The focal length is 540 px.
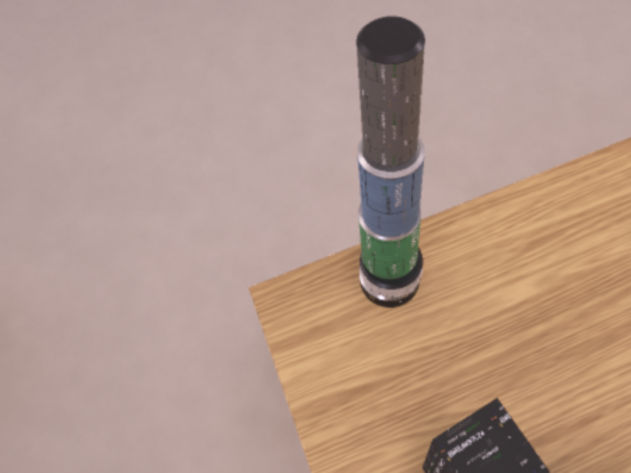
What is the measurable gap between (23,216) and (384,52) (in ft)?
6.293

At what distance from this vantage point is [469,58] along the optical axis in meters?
2.132

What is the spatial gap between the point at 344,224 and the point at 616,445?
1.234 meters

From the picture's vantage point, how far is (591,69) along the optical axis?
203.1cm

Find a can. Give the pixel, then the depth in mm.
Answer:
(391, 88), 420 mm

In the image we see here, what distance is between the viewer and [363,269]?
0.720 m

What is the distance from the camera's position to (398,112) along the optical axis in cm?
44.3

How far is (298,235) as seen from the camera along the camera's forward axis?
1.809 m

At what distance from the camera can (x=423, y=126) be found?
1982 mm

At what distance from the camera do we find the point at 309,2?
2415 mm

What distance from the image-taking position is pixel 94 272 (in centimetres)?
183.1

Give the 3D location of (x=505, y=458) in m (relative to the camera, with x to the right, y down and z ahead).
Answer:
(0.168, 0.194, 0.476)

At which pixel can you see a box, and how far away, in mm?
[481, 463], 476 mm

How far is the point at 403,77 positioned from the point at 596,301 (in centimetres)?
49.8

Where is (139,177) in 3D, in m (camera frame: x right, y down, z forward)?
(-0.639, -0.220, 2.013)
